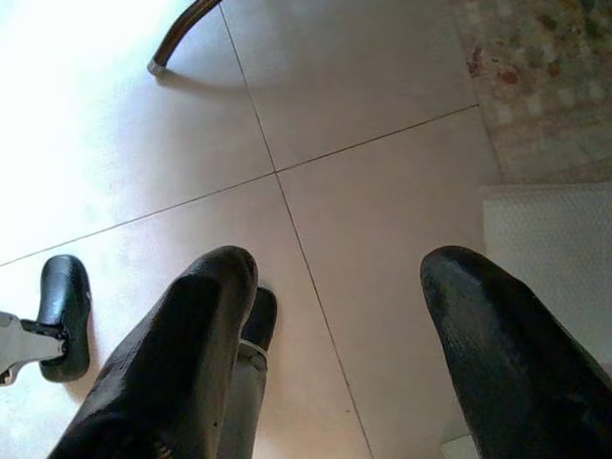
**How much distance separates the camera from the spot at pixel (264, 132)?
A. 17 inches
B. 26 inches
C. 59 inches
D. 39 inches**
B. 26 inches

**Which has the larger distance to the camera, the spot at pixel (200, 309) or the spot at pixel (72, 263)?
A. the spot at pixel (200, 309)
B. the spot at pixel (72, 263)**
B. the spot at pixel (72, 263)

**At what distance from the camera does the tiled floor at (366, 104) appear?
A. 26 inches
B. 14 inches
C. 47 inches
D. 86 inches**
A. 26 inches

**Judging by depth only, is the spot at pixel (309, 149) nearer to the viewer than the spot at pixel (432, 259)?
A. No
B. Yes**
A. No

**Give me the depth of the spot at pixel (608, 219).
A. 26 inches
B. 13 inches
C. 6 inches**
A. 26 inches

**In this picture, how far from the camera is the spot at pixel (29, 209)?
A. 4 inches
B. 14 inches
C. 8 inches
D. 25 inches**
D. 25 inches

